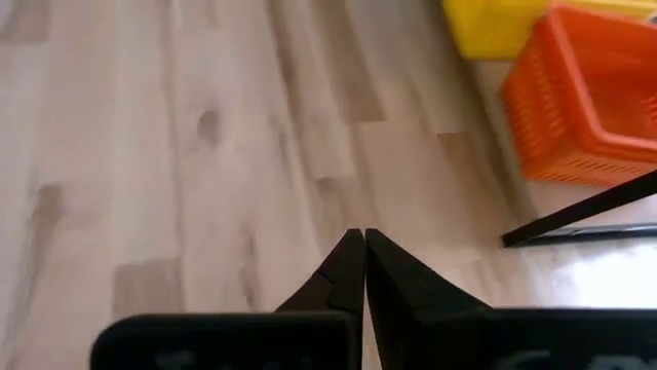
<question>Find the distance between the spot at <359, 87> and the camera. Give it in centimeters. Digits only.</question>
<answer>31.4</answer>
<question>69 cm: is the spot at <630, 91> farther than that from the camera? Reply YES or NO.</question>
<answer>NO.</answer>
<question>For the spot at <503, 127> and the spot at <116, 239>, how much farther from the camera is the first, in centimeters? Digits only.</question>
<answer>11.7</answer>
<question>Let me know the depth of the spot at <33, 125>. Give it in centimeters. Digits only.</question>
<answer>23.4</answer>
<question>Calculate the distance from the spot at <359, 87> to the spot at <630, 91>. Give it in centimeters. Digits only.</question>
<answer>29.2</answer>
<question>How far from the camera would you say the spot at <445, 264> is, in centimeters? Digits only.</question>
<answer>25.6</answer>
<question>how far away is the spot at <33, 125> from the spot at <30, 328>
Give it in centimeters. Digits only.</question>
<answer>13.9</answer>
